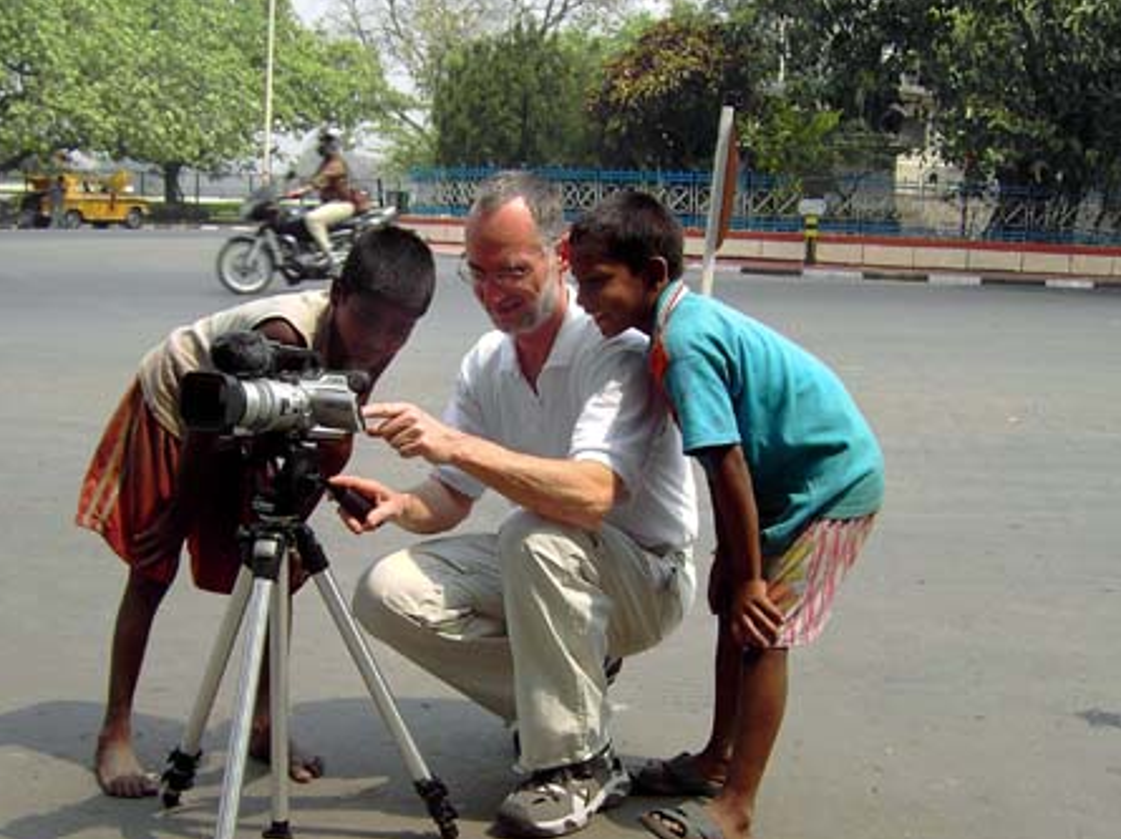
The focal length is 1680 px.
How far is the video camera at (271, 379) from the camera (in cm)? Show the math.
Edge pixels: (179, 385), (359, 391)
Actual size ≈ 33.4 cm
Size in pixels = √((359 - 179)² + (391 - 385)²) = 180 px
Depth = focal length · actual size / size in pixels = 1680 · 33.4 / 180 = 311.7 cm
